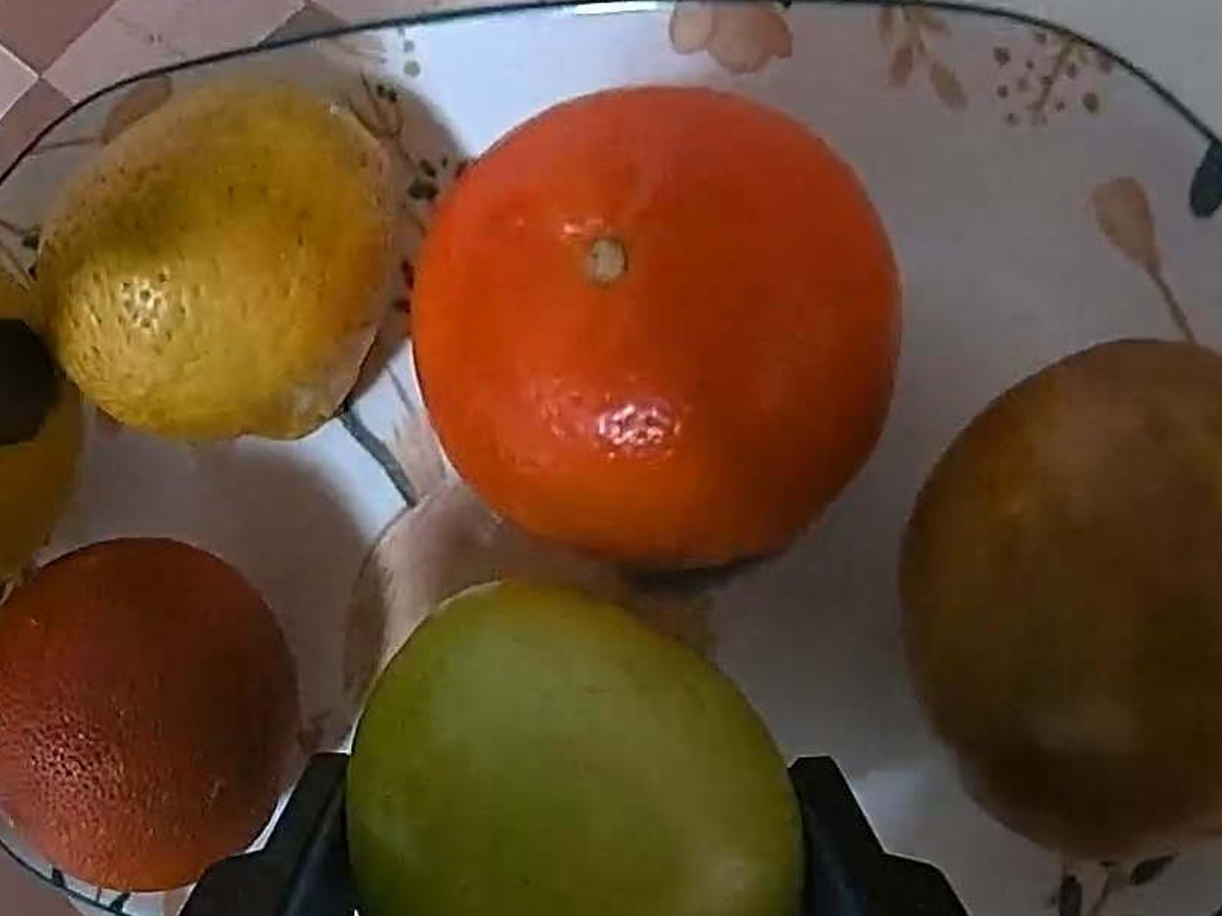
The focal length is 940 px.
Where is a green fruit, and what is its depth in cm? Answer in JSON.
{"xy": [571, 809], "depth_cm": 8.9}
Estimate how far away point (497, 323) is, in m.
0.11
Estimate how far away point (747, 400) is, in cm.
10.0
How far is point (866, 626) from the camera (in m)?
0.14
